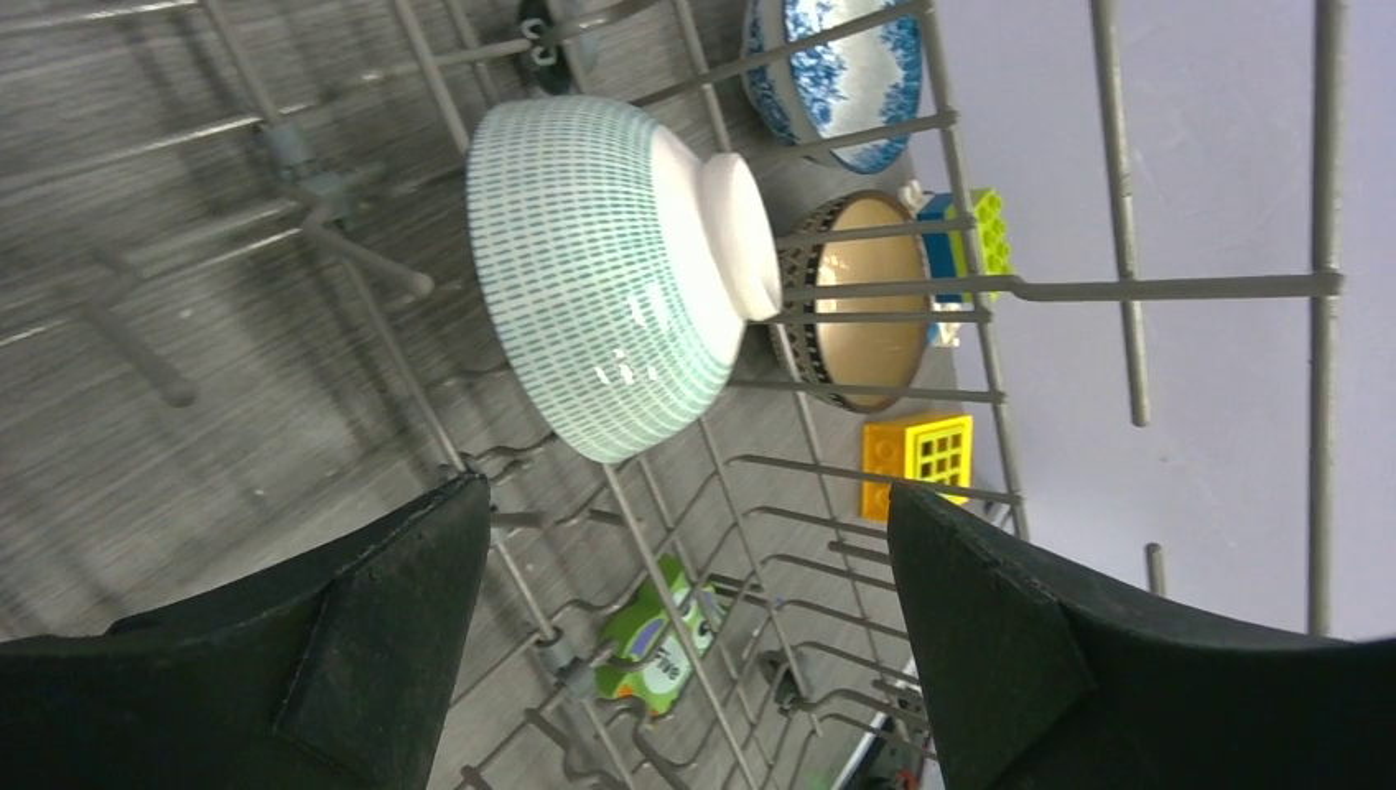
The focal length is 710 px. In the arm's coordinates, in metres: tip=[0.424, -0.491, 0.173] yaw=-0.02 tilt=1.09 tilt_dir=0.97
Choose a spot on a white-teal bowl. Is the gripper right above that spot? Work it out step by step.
White-teal bowl: at (623, 246)
Going straight down, the gripper lands at: (390, 439)
Offset right in the picture: about 0.010 m
Offset up in the picture: about 0.054 m
Picture right, in the arm's axes = (cos(yaw), sin(yaw)) = (cos(-0.02), sin(-0.02)) = (1.000, -0.020)
Picture up, in the arm's axes = (-sin(yaw), cos(yaw)) = (0.020, 1.000)
Move = offset right * picture right + offset up * picture up = 0.010 * (1.000, -0.020) + 0.054 * (0.020, 1.000) = (0.011, 0.054) m
Target = tip + move = (0.424, -0.491) + (0.011, 0.054) = (0.435, -0.437) m
Distance to move = sqrt(0.011^2 + 0.054^2) = 0.055 m
Lined up (within 0.02 m)? 0.055 >= 0.02, so no
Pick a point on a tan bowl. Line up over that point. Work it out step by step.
Tan bowl: at (845, 353)
Going straight down, the gripper lands at: (390, 439)
Offset right in the picture: about 0.194 m
Offset up in the picture: about 0.033 m
Picture right, in the arm's axes = (cos(yaw), sin(yaw)) = (cos(-0.02), sin(-0.02)) = (1.000, -0.020)
Picture up, in the arm's axes = (-sin(yaw), cos(yaw)) = (0.020, 1.000)
Move = offset right * picture right + offset up * picture up = 0.194 * (1.000, -0.020) + 0.033 * (0.020, 1.000) = (0.195, 0.029) m
Target = tip + move = (0.424, -0.491) + (0.195, 0.029) = (0.619, -0.462) m
Distance to move = sqrt(0.195^2 + 0.029^2) = 0.197 m
Lined up to begin with (within 0.02 m)? 0.197 >= 0.02, so no
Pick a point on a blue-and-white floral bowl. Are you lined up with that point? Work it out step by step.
Blue-and-white floral bowl: at (840, 89)
Going straight down, the gripper lands at: (390, 439)
Offset right in the picture: about 0.233 m
Offset up in the picture: about 0.178 m
Picture right, in the arm's axes = (cos(yaw), sin(yaw)) = (cos(-0.02), sin(-0.02)) = (1.000, -0.020)
Picture up, in the arm's axes = (-sin(yaw), cos(yaw)) = (0.020, 1.000)
Move = offset right * picture right + offset up * picture up = 0.233 * (1.000, -0.020) + 0.178 * (0.020, 1.000) = (0.237, 0.173) m
Target = tip + move = (0.424, -0.491) + (0.237, 0.173) = (0.661, -0.318) m
Distance to move = sqrt(0.237^2 + 0.173^2) = 0.293 m
Lined up (within 0.02 m)? 0.293 >= 0.02, so no
